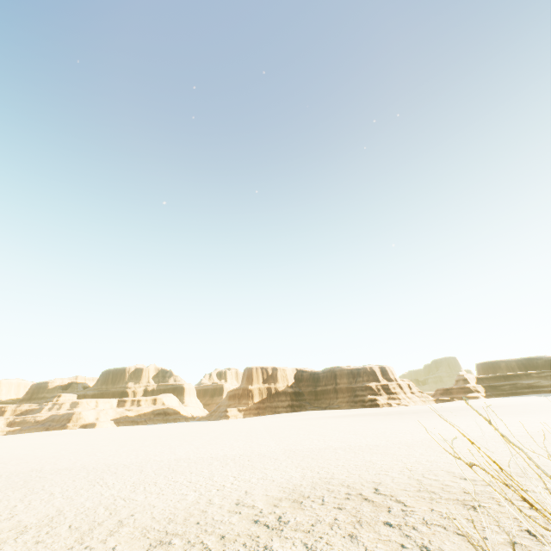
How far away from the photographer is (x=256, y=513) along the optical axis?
3699 mm

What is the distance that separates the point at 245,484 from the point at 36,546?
3176 mm

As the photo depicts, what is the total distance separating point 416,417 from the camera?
23141mm

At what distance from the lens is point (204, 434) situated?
74.5ft

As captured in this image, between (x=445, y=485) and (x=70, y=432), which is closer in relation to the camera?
(x=445, y=485)

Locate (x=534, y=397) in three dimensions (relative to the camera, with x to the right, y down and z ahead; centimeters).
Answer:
(7395, 3482, 7875)

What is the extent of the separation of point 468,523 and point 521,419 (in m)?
16.4

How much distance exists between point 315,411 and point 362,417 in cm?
4283

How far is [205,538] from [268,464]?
464 centimetres

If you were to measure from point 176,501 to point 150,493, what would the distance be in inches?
40.1

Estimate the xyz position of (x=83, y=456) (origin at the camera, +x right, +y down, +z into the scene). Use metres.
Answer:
(-8.68, 8.21, 12.48)

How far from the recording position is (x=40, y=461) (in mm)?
12078

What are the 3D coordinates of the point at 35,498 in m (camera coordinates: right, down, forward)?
(-4.71, 4.38, 5.41)

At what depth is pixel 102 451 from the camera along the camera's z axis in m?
14.3

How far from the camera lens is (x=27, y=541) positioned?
335 cm

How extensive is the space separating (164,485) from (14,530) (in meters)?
2.46

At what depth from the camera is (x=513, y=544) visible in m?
0.75

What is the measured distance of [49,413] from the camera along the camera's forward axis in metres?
73.6

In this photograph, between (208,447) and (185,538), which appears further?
(208,447)

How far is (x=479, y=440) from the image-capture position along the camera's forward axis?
852cm

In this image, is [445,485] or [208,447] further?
[208,447]

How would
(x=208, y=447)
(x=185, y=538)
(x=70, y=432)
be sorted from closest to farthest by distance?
(x=185, y=538)
(x=208, y=447)
(x=70, y=432)

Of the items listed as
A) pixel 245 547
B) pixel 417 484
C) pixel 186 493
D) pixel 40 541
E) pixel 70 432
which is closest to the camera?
pixel 245 547
